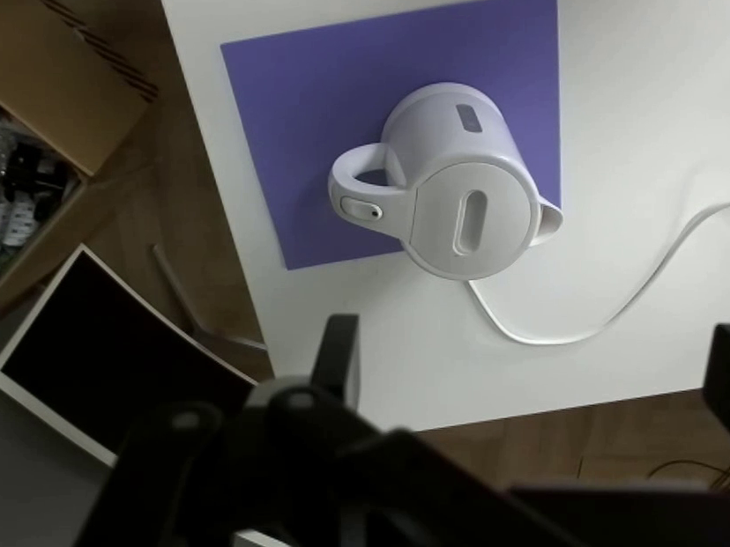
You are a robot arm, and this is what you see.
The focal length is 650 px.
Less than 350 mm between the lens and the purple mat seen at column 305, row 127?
No.
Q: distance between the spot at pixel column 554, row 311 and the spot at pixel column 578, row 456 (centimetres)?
144.2 cm.
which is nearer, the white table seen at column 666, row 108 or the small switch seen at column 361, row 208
The small switch.
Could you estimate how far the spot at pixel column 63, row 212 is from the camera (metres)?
0.995 m.
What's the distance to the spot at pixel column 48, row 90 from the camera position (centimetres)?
98.6 cm.
